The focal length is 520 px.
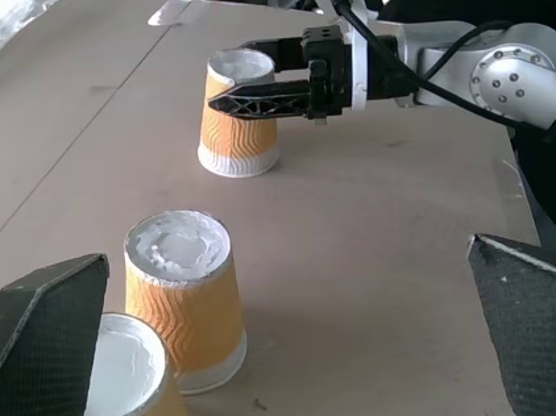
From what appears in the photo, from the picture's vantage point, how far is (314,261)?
0.37 meters

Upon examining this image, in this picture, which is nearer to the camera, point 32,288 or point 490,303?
point 32,288

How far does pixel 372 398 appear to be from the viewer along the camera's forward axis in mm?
289

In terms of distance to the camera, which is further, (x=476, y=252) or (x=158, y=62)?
(x=158, y=62)

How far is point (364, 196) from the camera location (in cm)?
42.5

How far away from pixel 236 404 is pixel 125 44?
0.46 m

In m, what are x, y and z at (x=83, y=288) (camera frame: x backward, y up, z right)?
(-0.083, -0.013, -0.032)

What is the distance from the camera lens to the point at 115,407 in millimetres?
188

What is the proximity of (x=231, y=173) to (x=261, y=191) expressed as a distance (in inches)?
1.18

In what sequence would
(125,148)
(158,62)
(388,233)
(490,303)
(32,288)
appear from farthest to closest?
(158,62), (125,148), (388,233), (490,303), (32,288)

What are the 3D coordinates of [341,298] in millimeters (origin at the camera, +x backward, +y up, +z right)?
(-342, -59, 41)

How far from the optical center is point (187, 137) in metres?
0.47

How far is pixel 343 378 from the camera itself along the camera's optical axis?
11.71 inches

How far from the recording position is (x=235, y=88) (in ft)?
1.23

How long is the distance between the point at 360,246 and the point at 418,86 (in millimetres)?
116

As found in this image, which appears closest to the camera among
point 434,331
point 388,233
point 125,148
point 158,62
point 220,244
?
point 220,244

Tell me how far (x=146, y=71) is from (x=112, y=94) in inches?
2.21

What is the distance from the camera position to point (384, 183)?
0.44m

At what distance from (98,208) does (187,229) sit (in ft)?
0.52

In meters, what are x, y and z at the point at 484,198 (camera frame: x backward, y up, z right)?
(-0.435, 0.008, 0.165)

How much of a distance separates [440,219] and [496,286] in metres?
0.33

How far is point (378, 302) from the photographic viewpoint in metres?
0.34

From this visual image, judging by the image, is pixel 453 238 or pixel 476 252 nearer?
pixel 476 252
